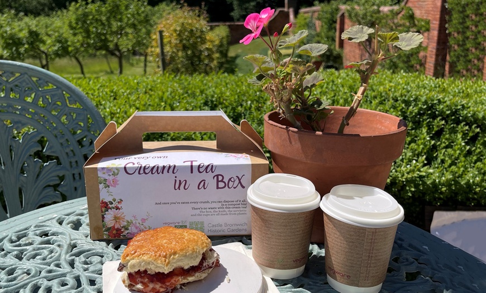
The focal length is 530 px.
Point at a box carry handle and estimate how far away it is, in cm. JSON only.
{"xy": [179, 124], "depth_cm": 74.6}
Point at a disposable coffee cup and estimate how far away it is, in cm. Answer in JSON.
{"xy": [281, 223], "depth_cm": 59.5}
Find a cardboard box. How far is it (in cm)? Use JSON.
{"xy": [173, 175], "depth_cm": 67.9}
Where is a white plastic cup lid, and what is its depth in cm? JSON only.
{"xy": [362, 206], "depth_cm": 57.3}
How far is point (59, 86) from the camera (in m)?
0.965
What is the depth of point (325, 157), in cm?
63.8
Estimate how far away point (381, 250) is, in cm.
57.3
